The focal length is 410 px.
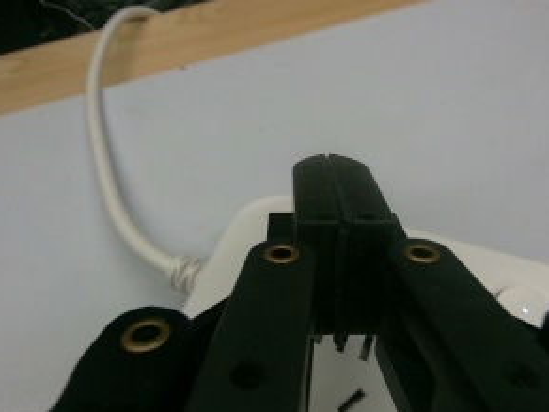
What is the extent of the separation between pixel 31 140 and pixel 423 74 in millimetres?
218

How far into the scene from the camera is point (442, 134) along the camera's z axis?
0.619 ft

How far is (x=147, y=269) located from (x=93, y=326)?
2.9 centimetres

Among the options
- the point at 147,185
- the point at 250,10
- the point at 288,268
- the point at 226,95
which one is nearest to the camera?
the point at 288,268

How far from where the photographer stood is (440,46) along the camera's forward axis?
22.5 centimetres

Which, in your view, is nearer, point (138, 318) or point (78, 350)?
point (138, 318)

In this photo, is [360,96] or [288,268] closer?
[288,268]

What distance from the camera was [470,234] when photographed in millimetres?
157

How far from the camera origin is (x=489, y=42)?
0.221 metres

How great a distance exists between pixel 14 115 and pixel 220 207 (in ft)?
0.507

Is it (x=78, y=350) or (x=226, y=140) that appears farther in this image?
(x=226, y=140)

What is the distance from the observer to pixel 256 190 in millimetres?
187

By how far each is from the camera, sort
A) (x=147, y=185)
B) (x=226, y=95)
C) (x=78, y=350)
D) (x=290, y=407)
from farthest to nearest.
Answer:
1. (x=226, y=95)
2. (x=147, y=185)
3. (x=78, y=350)
4. (x=290, y=407)

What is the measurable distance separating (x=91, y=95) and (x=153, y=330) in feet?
0.705

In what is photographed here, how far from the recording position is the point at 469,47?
22.1 cm

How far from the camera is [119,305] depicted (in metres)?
0.165

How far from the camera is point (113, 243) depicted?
183 mm

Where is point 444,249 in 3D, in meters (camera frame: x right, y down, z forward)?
(0.032, 0.008, 0.076)

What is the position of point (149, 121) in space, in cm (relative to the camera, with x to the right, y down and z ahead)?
(-6.8, -4.6, 22.7)

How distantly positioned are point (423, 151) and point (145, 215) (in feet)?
0.430

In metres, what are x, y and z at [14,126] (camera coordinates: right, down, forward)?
(-0.150, -0.045, 0.243)

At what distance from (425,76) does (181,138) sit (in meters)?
0.133

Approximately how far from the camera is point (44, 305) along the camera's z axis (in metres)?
0.171
